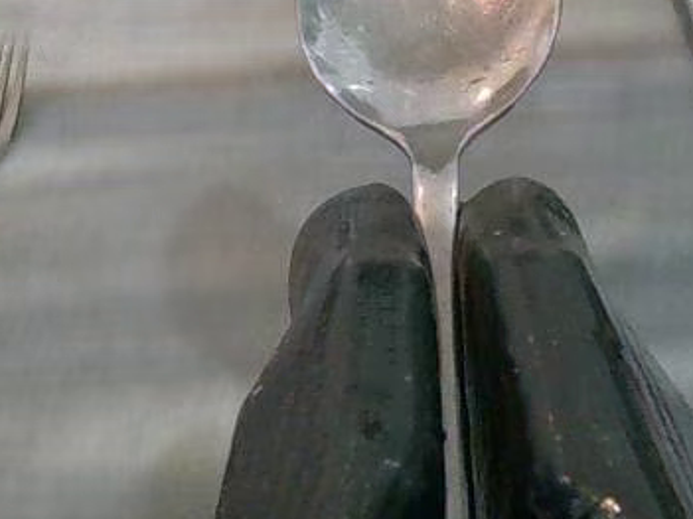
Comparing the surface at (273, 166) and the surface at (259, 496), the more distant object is the surface at (273, 166).
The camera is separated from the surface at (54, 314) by 20.1 cm.
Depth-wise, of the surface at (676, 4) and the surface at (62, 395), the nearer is the surface at (62, 395).
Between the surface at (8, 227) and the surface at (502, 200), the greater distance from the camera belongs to the surface at (8, 227).
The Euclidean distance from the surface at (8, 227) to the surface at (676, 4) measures 24.3 cm.
